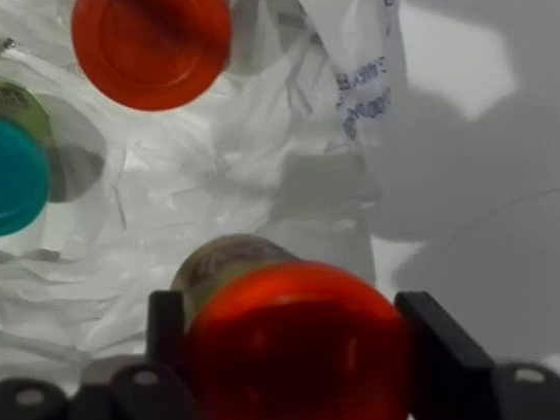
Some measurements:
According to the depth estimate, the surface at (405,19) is 31.9cm from the camera.
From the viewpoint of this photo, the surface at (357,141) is 27.7cm away.
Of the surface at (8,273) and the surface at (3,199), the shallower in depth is the surface at (3,199).
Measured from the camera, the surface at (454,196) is 35.6cm away.
